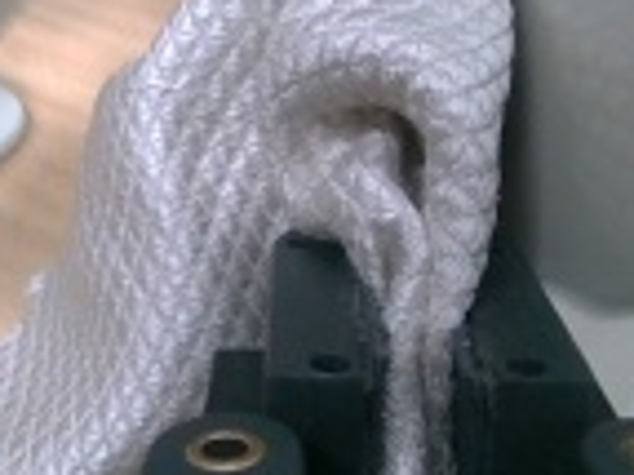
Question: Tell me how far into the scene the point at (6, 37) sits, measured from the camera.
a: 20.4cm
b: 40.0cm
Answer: a

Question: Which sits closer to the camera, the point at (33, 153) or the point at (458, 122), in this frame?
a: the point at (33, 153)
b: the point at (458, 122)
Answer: b

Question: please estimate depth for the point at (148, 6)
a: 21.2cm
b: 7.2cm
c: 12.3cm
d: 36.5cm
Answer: a

